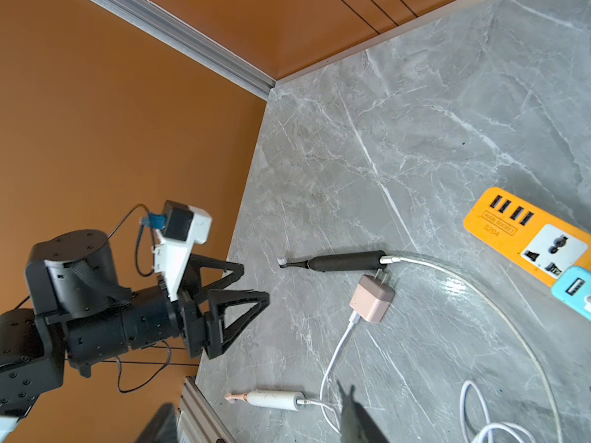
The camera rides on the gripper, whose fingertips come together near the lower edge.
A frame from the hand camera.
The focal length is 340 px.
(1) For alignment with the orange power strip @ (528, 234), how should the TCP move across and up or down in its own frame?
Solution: Move 24.1 cm right and 5.2 cm down.
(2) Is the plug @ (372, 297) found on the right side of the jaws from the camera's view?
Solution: Yes
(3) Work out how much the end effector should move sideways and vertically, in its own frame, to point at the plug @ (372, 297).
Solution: Go 14.0 cm right and 17.6 cm down.
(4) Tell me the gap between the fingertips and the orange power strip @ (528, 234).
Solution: It's 32.4 cm.
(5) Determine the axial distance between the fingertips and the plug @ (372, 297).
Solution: Around 28.6 cm forward.
